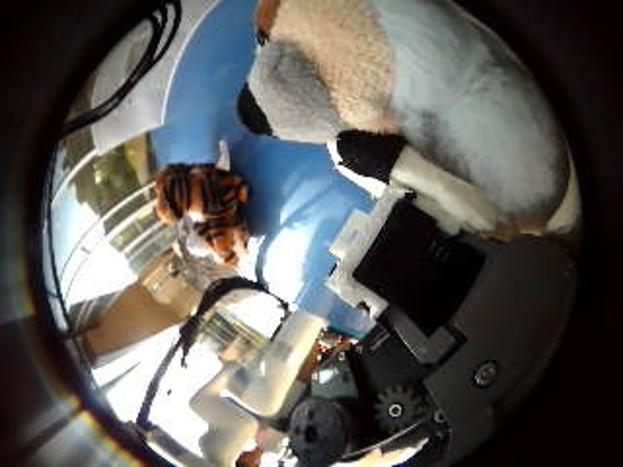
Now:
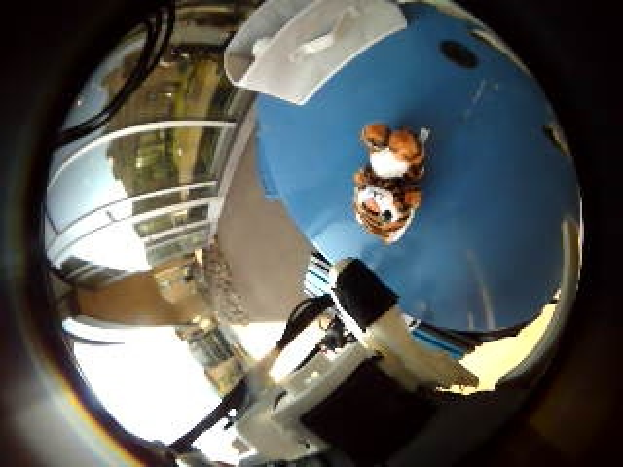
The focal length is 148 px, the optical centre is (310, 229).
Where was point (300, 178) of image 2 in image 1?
hidden
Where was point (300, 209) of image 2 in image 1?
hidden
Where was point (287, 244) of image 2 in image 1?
hidden
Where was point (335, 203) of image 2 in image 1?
hidden
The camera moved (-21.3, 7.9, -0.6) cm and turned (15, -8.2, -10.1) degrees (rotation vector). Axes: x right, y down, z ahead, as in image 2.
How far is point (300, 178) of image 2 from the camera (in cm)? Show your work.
Match in image 1: hidden, so can't triangulate
Depth: about 35.0 cm
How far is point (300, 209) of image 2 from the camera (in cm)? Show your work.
Match in image 1: hidden, so can't triangulate
Depth: about 38.1 cm
